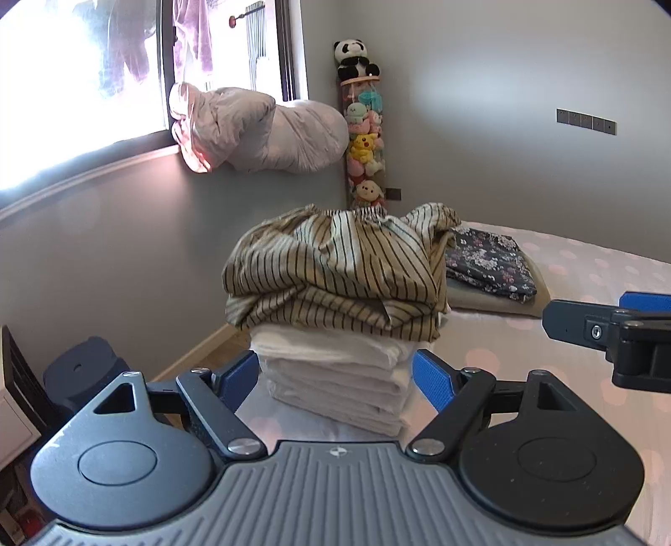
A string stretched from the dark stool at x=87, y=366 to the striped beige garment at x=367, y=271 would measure 78 cm.
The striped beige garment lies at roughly 35 cm from the camera.
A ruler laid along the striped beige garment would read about 28 cm.
